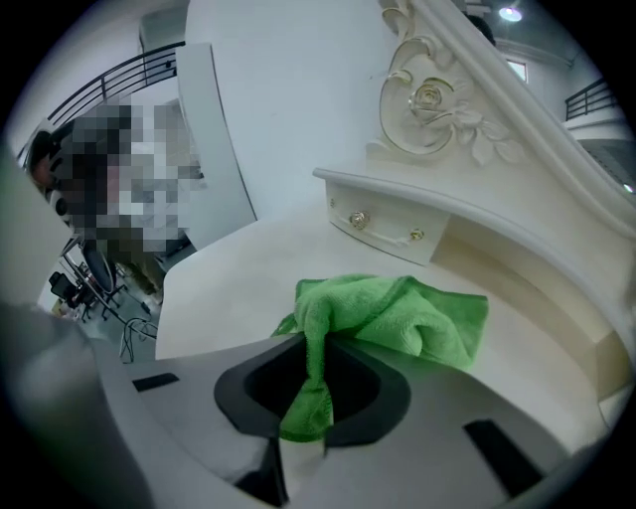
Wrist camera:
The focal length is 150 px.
- closer one (the point at x=410, y=221, the point at x=436, y=209): The point at x=436, y=209.
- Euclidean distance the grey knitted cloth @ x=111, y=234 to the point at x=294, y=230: Grey knitted cloth not visible.
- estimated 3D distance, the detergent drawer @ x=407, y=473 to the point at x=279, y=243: Not in the image.
- small drawer (x, y): x=388, y=224
- spatial distance the point at x=349, y=329 to the tabletop @ x=228, y=278: 172 mm.
